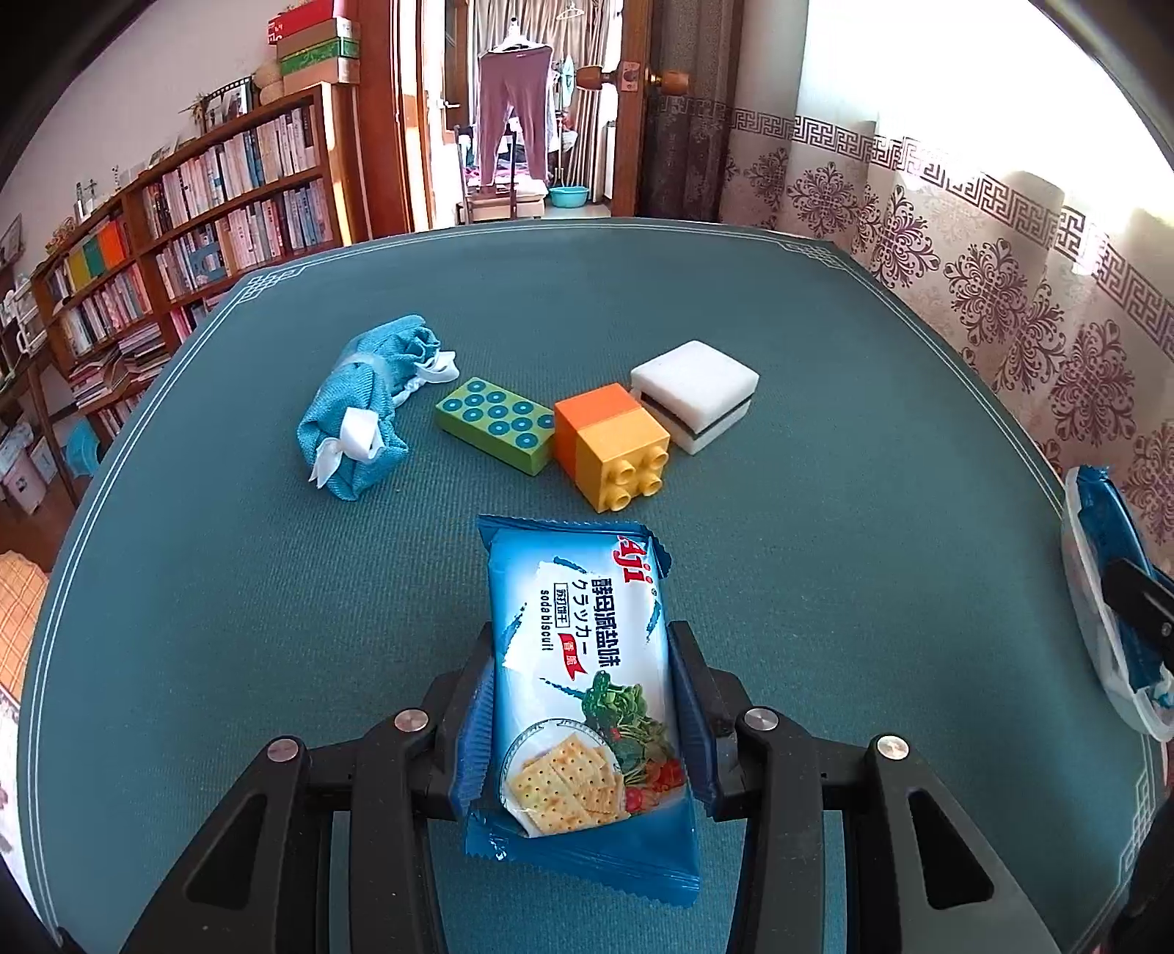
Q: Along the viewing direction, how far away is the blue cloth seen at x=405, y=343? (Unit: inches) Tell me briefly.
A: Its depth is about 8.1 inches.
Q: Ignore everything else; how wide is the orange toy brick seen at x=609, y=445? (Unit: inches) Tell me briefly.
A: Close to 1.6 inches.
Q: Identify whichever of the cracker packet seen at x=585, y=793 and the orange toy brick seen at x=609, y=445 lies farther from the camera. Tell me briefly.
A: The orange toy brick lies farther out.
